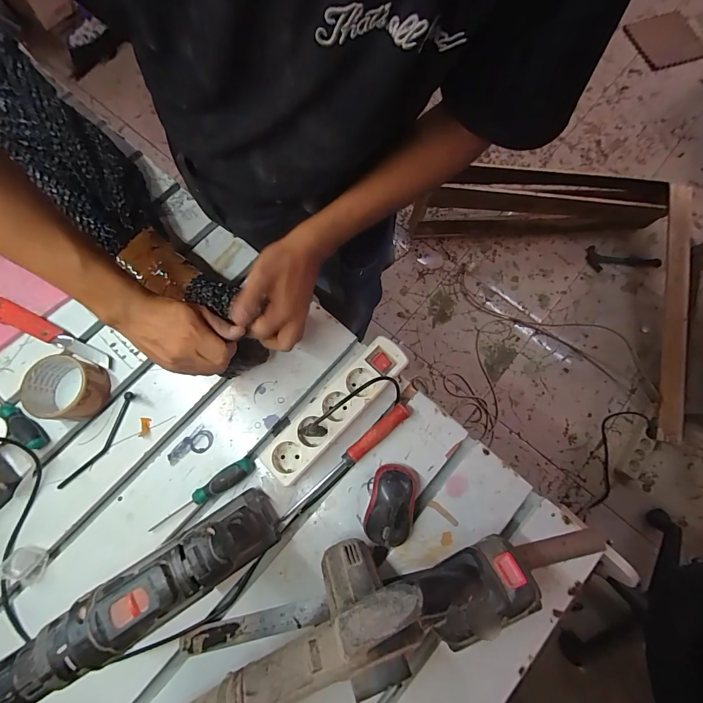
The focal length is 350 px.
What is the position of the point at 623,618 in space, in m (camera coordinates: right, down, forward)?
(0.806, 0.791, 1.049)

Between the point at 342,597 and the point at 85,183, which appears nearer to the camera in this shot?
the point at 342,597

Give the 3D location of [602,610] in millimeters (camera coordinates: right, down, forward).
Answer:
(787, 813, 1109)

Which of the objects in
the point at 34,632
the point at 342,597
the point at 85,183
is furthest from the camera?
the point at 85,183

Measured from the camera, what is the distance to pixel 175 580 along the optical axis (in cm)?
26.6

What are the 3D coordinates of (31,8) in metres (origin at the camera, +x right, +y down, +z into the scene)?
(-1.391, -1.490, 1.538)

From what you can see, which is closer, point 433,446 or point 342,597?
point 342,597

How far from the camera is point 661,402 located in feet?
3.962

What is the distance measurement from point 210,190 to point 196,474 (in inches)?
14.44

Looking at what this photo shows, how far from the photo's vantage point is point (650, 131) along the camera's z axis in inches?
61.83

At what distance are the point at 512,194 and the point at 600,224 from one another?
0.366 metres

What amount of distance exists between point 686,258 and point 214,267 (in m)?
1.623

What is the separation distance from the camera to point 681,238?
1.285 metres

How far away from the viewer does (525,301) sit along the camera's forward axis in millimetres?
1384

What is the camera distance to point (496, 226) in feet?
4.828

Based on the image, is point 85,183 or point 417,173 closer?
point 417,173

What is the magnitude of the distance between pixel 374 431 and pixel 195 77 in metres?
0.409

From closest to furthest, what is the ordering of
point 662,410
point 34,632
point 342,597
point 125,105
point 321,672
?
point 321,672, point 342,597, point 34,632, point 662,410, point 125,105

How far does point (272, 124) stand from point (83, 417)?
0.468 metres

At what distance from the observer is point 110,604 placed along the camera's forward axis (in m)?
0.255

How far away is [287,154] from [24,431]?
50.8 centimetres

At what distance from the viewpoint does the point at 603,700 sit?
1048 millimetres

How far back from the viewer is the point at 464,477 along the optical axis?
468 mm
